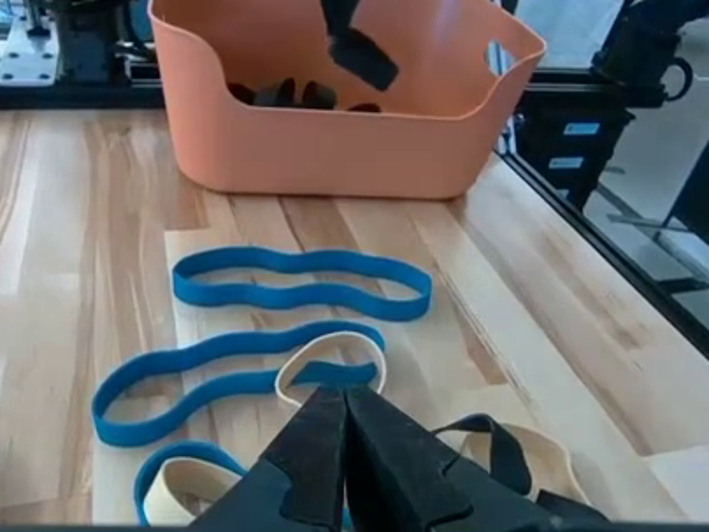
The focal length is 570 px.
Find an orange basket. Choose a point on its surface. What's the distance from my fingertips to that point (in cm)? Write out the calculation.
Where the fingertips would meet: at (347, 413), depth ≈ 11.0 cm
Orange basket: at (243, 37), depth ≈ 50.0 cm
Forward = object depth - fingertip depth = 50.0 - 11.0 = 39.0 cm
Right of the fingertips ≈ -5.6 cm
Down from the fingertips ≈ -26.3 cm
Distance = √(forward² + right² + down²) = √(39.0² + (-5.6)² + (-26.3)²) = 47.4 cm
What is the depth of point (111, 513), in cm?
23.6
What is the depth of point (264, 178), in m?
0.418
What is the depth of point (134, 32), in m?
0.524
